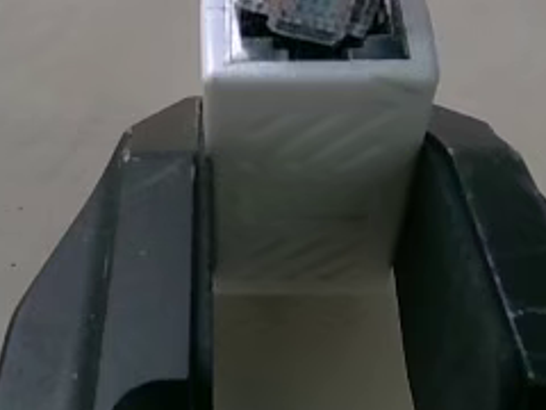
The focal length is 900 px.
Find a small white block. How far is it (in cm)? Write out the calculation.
Pixel: (310, 144)
Edge pixels: (204, 123), (427, 120)
Apparent span = √((427 - 204)² + (123 - 120)²) = 223 px
Actual span ≈ 2.0 cm
Depth = focal length · actual span / apparent span = 900 · 2.0 / 223 = 8.1 cm
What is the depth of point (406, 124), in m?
0.081
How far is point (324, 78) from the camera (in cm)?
7.9
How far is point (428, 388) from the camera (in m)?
0.078
